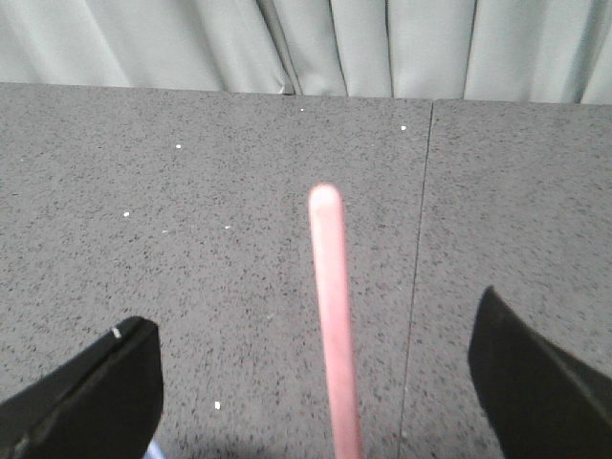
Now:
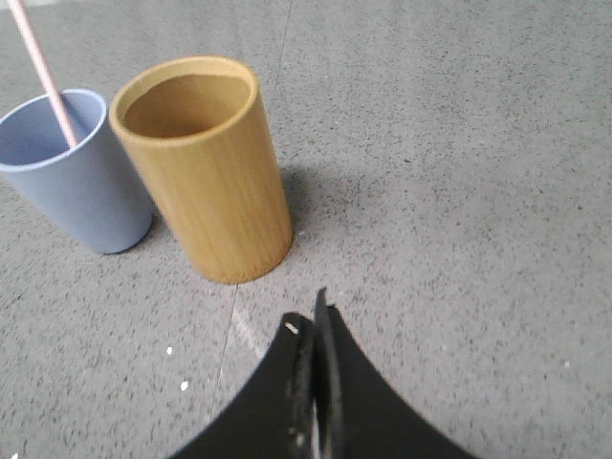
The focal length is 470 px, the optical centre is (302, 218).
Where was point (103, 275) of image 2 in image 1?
out of view
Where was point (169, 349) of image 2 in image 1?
out of view
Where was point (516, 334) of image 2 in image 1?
out of view
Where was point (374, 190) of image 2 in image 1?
out of view
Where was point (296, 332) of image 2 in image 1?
on the gripper
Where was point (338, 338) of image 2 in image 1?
on the gripper
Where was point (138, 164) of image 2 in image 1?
out of view
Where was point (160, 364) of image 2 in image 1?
out of view
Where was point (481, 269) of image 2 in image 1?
out of view
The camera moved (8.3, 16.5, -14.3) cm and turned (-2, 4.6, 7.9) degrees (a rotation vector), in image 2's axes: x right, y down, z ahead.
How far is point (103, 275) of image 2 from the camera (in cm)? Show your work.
Match in image 1: out of view, so can't triangulate
Depth ~ 35.2 cm
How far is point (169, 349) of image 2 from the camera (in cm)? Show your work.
Match in image 1: out of view, so can't triangulate
Depth ~ 30.5 cm
